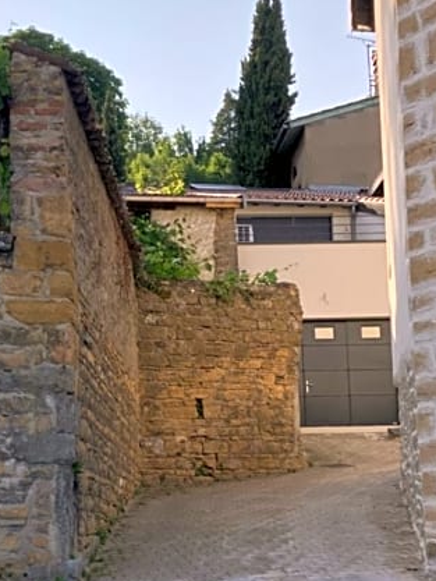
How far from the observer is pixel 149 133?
4350cm

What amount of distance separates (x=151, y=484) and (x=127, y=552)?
4.59m

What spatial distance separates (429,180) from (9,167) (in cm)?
309

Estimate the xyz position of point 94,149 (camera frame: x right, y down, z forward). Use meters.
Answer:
(-1.08, -1.21, 8.15)

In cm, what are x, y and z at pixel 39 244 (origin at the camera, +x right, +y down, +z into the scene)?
(-122, -31, 633)

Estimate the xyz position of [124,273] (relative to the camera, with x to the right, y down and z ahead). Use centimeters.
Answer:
(-113, -19, 1121)

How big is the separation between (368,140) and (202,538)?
19.9 meters

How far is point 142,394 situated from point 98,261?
4376 mm

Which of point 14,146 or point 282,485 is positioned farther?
point 282,485

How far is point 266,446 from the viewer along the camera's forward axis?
1282 cm

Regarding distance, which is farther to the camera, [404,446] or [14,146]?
[404,446]

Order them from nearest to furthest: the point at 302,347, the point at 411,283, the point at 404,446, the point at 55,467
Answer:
the point at 55,467
the point at 411,283
the point at 404,446
the point at 302,347

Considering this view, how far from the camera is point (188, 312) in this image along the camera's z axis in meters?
13.0

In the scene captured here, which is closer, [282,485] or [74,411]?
[74,411]

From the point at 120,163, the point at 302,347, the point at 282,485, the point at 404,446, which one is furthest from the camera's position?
the point at 120,163

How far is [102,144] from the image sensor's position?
812 centimetres

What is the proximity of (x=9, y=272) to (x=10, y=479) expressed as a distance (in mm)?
1396

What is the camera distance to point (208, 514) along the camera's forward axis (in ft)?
30.9

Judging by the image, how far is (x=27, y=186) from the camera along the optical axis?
6.44 m

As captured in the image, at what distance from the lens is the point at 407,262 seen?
7.34 meters

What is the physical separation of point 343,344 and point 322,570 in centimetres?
1225

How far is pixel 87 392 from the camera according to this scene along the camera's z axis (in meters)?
7.30

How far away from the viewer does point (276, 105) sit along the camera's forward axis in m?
33.1
